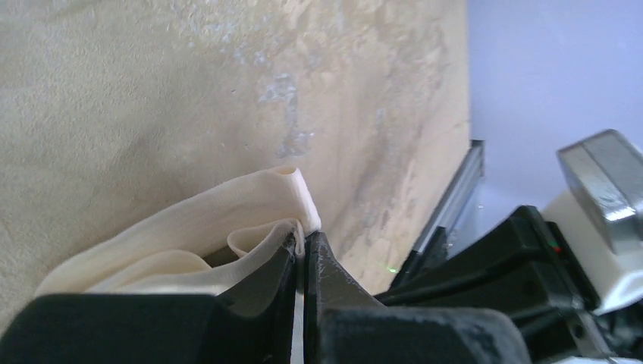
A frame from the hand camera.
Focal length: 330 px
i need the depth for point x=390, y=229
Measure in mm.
373 mm
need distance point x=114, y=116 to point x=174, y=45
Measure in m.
0.043 m
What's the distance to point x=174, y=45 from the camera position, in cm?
15.0 cm
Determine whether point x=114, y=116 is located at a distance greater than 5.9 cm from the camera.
yes
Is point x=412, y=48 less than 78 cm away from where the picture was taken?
yes
